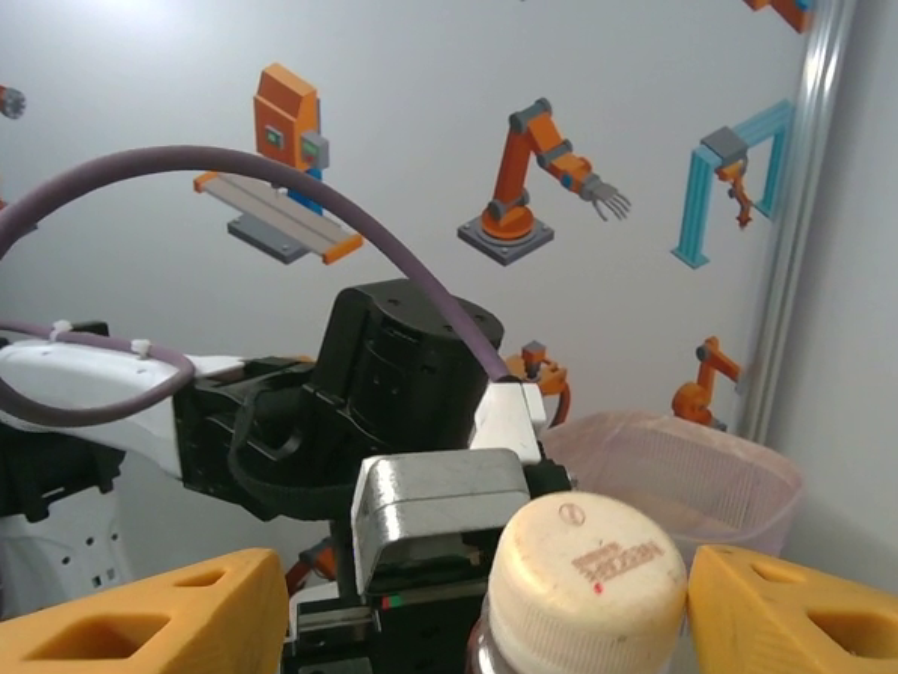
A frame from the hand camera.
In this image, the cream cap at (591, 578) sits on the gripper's right.
